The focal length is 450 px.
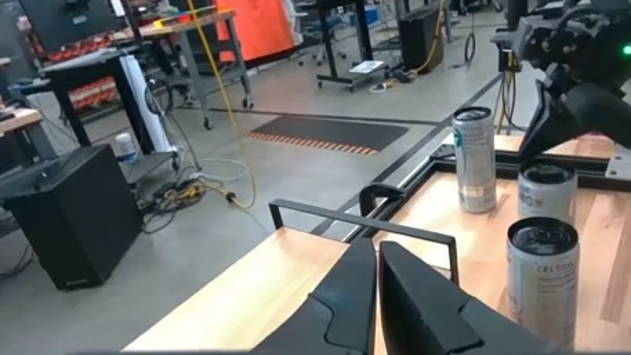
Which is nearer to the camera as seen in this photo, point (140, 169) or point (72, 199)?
point (72, 199)

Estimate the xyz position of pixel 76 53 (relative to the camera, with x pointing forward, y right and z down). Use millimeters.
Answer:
(2997, -1565, -815)

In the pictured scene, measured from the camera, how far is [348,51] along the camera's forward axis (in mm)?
5194

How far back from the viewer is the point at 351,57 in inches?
200.19

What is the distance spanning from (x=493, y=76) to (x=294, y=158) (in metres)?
2.014

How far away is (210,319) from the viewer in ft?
1.209

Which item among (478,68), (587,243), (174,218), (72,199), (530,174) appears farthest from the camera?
(478,68)

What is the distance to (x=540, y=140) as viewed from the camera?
44.3 centimetres

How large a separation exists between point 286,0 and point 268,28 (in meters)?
0.399

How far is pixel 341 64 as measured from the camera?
16.234 ft

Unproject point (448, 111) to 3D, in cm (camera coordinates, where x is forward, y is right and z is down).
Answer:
(340.2, 102.2, -50.9)

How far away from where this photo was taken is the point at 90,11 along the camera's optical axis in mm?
3014

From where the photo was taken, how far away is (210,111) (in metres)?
4.753

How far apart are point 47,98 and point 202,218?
5.177 ft

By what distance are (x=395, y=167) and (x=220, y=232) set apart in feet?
3.660

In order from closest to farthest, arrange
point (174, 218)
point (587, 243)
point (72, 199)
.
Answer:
point (587, 243)
point (72, 199)
point (174, 218)

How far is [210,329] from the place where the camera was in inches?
14.09

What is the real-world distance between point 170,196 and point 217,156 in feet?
2.137

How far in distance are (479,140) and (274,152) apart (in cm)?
284.0

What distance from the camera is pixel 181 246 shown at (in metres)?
2.503

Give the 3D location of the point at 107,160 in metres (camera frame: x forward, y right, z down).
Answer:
(2.560, -1.168, -0.092)

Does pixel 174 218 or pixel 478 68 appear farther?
pixel 478 68

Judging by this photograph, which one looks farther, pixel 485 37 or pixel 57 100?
pixel 485 37
